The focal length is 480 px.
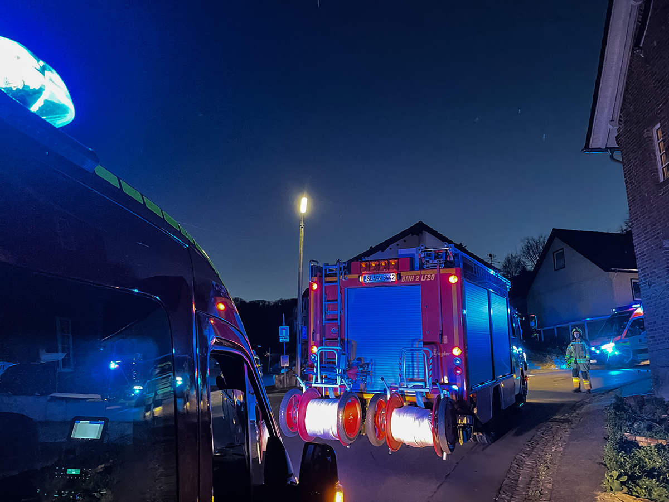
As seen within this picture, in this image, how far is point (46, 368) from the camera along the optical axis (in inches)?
66.9

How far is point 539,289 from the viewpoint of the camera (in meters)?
36.2

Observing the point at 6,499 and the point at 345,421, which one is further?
the point at 345,421

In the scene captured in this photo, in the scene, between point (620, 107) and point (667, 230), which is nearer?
point (667, 230)

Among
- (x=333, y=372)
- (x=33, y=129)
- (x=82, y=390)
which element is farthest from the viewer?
(x=333, y=372)

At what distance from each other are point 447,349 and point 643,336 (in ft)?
62.5

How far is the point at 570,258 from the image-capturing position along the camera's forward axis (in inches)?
1280

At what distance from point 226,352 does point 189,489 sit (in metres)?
0.65

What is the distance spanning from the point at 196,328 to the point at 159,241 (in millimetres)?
393

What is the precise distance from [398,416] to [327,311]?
7.12 feet

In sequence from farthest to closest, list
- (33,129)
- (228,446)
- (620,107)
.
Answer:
1. (620,107)
2. (228,446)
3. (33,129)

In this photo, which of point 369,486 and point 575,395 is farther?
point 575,395

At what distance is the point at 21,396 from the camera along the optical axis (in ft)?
5.45

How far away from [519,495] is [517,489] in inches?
7.7

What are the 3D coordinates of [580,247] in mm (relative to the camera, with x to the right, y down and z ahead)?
(16215, -239, 31422)

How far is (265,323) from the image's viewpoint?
50.3 meters

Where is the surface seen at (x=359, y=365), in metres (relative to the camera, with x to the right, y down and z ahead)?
(0.41, 1.86, 7.72)

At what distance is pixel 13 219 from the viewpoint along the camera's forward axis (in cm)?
128

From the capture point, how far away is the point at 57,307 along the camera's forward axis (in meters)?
1.58

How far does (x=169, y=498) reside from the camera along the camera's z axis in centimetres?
175

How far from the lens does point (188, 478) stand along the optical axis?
180cm

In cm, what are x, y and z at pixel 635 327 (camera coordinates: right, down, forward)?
(1406, 356, 2225)

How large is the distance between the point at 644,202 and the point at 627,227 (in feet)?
128
